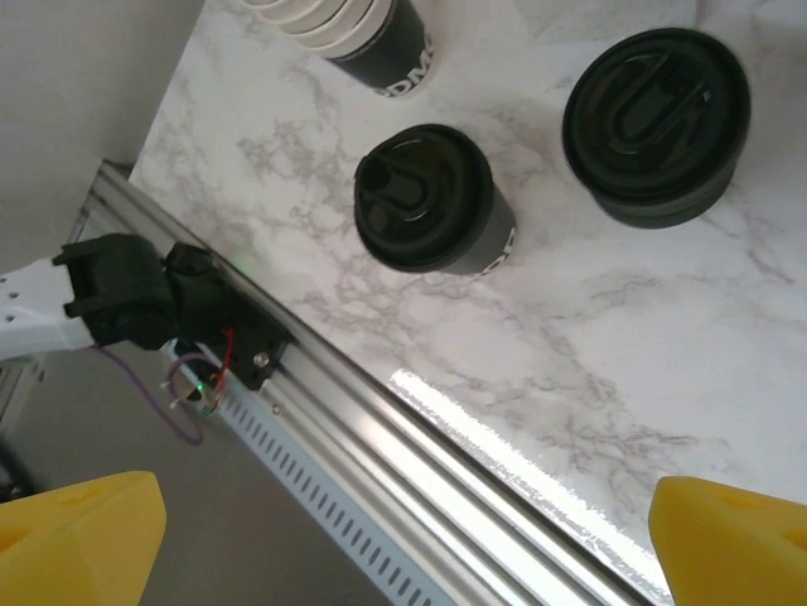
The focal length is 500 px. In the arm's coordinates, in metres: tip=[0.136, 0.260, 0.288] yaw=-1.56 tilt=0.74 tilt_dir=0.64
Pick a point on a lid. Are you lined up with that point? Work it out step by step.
Lid: pixel (660, 110)
Where the gripper would land if it went straight down: (603, 415)
Error right in the image ≈ 0.048 m
Error up in the image ≈ 0.153 m
Image right, in the arm's axes = (cos(yaw), sin(yaw)) = (cos(-1.56), sin(-1.56)) = (0.011, -1.000)
Image up, in the arm's axes = (-sin(yaw), cos(yaw)) = (1.000, 0.011)
Move = error right × image right + error up × image up = 0.048 × (0.011, -1.000) + 0.153 × (1.000, 0.011) = (0.154, -0.046) m
Target = tip + move = (0.136, 0.260) + (0.154, -0.046) = (0.290, 0.214) m
Length of the move = √(0.154² + (-0.046)²) = 0.161 m
Lined up (within 0.02 m)? 0.161 ≥ 0.02, so no
